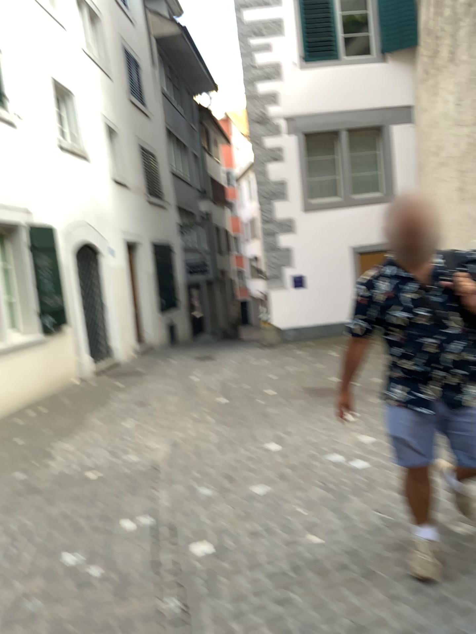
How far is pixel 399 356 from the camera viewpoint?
231 centimetres

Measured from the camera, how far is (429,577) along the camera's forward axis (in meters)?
2.26

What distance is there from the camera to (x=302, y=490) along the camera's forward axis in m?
3.39

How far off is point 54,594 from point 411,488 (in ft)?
6.49

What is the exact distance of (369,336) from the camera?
2.41 metres

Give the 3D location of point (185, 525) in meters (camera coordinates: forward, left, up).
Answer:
(3.20, 0.31, -1.30)

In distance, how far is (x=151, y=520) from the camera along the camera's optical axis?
3355 mm

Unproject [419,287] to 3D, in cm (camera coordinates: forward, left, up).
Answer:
(226, -78, 10)

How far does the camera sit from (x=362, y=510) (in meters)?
2.99

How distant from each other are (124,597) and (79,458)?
8.18ft

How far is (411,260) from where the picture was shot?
2295mm

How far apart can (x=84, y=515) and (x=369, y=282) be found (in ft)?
8.19

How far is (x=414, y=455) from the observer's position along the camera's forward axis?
2264mm

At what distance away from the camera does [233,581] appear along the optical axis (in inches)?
98.7

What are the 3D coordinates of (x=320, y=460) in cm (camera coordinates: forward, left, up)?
(385, -60, -110)

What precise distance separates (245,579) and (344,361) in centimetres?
114
